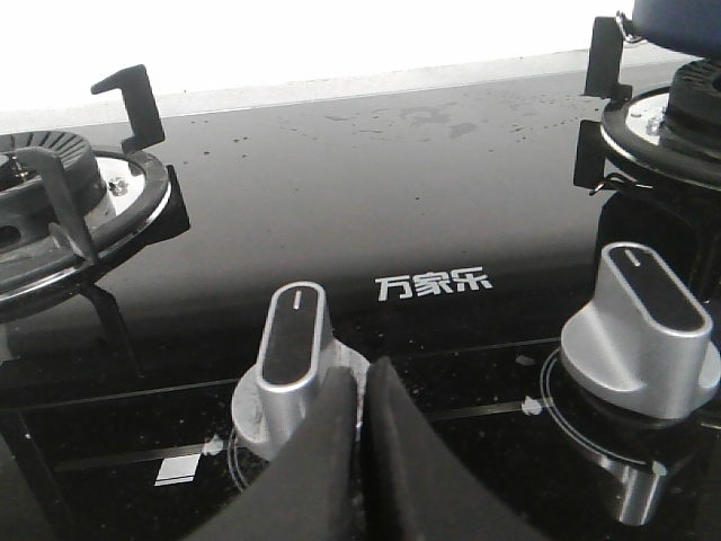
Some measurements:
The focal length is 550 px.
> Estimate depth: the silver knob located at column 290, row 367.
~13.8 centimetres
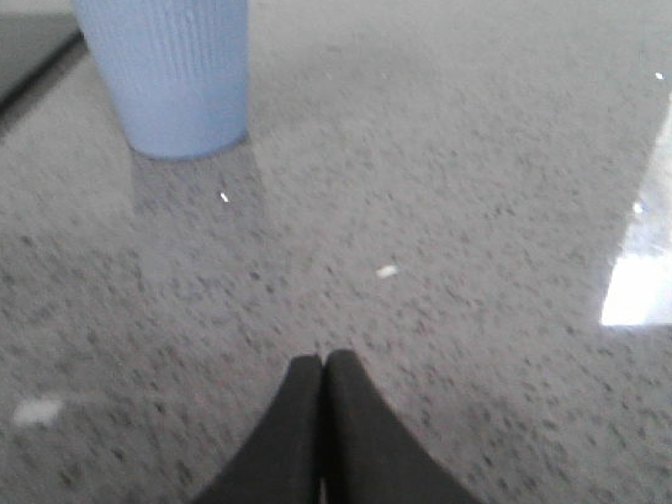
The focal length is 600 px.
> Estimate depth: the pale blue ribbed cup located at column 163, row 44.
~22.7 centimetres
